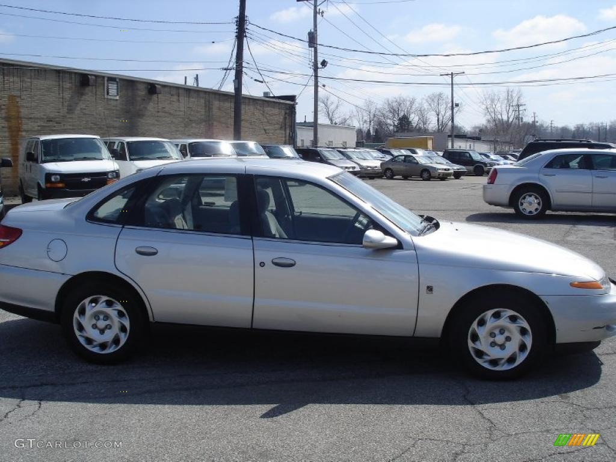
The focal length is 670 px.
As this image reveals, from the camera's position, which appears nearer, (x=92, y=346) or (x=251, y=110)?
(x=92, y=346)

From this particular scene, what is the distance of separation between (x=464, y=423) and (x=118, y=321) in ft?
8.68

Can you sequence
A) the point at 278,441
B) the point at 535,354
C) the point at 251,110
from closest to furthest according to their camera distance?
the point at 278,441, the point at 535,354, the point at 251,110

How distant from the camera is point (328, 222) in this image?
16.9 feet

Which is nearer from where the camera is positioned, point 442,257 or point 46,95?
point 442,257

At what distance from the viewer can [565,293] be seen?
476 cm

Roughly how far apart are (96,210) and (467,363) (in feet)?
10.1

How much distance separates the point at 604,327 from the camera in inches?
190

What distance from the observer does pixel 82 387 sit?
15.7 feet

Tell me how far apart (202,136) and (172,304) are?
30.2 meters

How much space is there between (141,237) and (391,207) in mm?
2001

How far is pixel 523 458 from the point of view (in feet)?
12.2

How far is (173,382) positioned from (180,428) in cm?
81

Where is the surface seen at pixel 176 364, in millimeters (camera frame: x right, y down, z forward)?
(-1031, 1049, 5250)

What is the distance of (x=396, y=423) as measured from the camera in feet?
13.7

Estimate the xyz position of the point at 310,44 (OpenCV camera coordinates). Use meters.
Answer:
(0.12, -10.96, 39.41)

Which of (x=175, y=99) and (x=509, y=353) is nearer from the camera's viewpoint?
(x=509, y=353)

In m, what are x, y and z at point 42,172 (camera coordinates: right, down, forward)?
(-6.16, -1.36, 15.54)

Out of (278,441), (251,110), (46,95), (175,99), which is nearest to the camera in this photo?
(278,441)

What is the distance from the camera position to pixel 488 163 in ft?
139

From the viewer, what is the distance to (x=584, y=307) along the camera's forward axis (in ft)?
15.7

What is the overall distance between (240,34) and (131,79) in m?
5.66

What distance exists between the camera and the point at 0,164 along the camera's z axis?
43.9 ft
